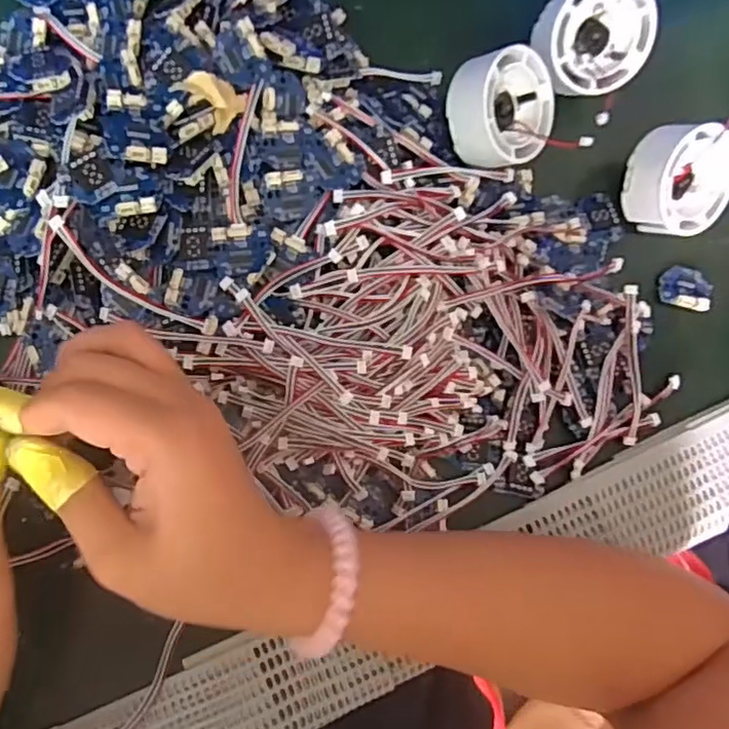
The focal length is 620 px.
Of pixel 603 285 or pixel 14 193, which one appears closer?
pixel 14 193

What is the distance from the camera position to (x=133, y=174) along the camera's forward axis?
0.900 feet

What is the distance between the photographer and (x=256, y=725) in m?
0.28

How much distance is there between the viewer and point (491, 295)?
322 millimetres

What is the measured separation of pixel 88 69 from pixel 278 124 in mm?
100

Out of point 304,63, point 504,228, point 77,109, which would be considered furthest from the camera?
point 504,228

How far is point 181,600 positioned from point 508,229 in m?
0.24

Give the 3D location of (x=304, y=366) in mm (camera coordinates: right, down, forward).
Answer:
(-29, 1, 281)

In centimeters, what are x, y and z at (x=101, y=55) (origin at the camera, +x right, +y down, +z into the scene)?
(-12.9, -14.9, 29.2)

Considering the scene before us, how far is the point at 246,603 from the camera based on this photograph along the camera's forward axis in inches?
8.01

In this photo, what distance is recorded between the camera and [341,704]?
0.967 feet

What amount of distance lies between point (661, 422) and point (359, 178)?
209mm

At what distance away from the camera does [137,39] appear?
0.965 ft

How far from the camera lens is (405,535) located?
1.035 ft

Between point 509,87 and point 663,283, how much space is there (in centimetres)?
13.8

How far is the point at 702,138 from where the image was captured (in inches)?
13.41

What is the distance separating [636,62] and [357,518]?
27.6 centimetres

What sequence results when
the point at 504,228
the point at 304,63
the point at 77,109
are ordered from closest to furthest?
the point at 77,109 → the point at 304,63 → the point at 504,228

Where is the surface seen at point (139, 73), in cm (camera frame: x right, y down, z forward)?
(-10.9, -13.9, 29.0)

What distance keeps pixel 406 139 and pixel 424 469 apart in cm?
16.6

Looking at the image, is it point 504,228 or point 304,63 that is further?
point 504,228

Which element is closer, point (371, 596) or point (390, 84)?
point (371, 596)

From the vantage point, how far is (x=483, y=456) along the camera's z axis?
12.90 inches
